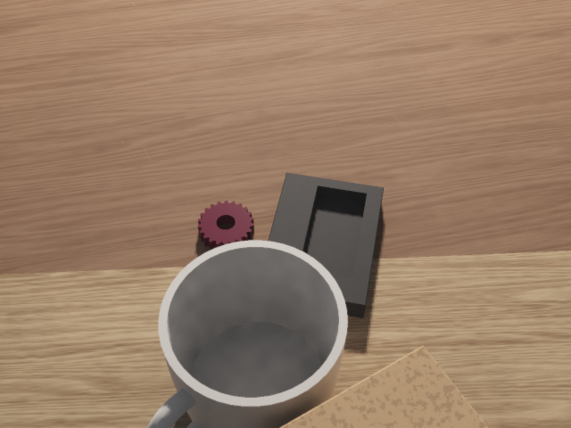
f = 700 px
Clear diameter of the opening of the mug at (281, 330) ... 8.3 cm
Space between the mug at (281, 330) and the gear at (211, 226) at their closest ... 5.0 cm
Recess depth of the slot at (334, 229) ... 0.9 cm
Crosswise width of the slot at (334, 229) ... 3.3 cm
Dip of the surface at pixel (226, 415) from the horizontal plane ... 89°
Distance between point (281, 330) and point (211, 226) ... 8.7 cm
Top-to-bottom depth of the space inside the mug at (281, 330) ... 7.2 cm
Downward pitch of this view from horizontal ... 52°
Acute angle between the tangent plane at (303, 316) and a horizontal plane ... 86°
